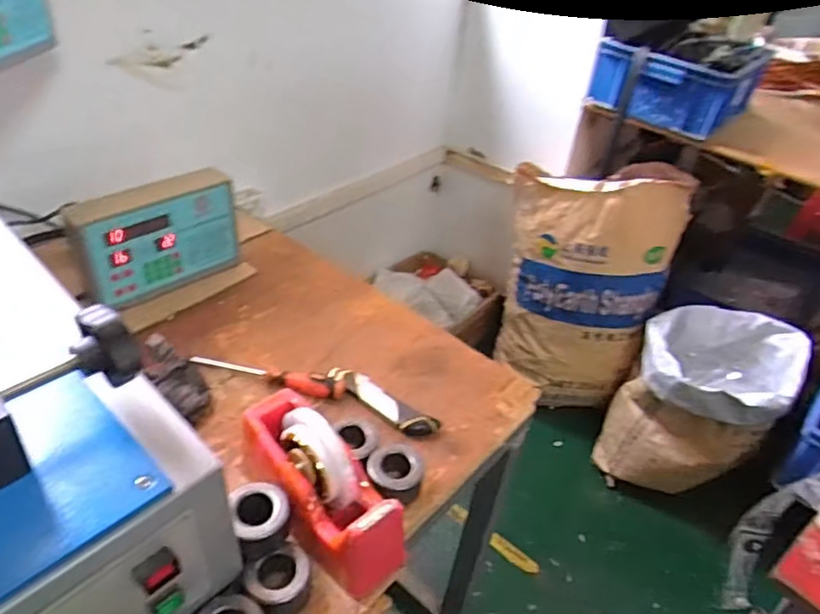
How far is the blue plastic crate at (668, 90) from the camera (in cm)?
142.1
